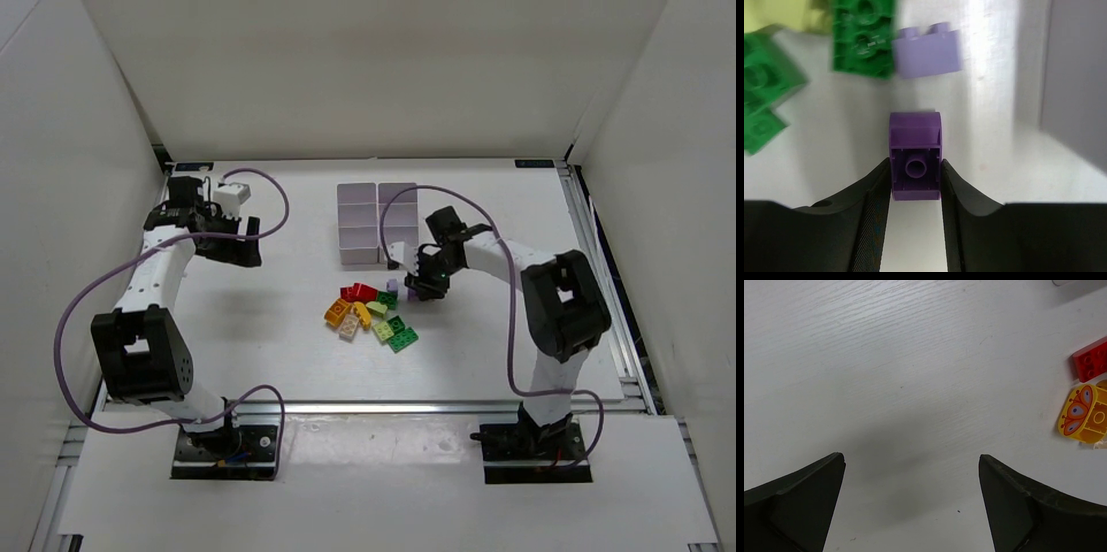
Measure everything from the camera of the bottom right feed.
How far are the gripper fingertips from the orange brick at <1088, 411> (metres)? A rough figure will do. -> 0.22 m
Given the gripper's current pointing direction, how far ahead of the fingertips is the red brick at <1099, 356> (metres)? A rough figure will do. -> 0.15 m
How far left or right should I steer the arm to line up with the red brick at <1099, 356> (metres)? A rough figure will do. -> right by 0.20 m
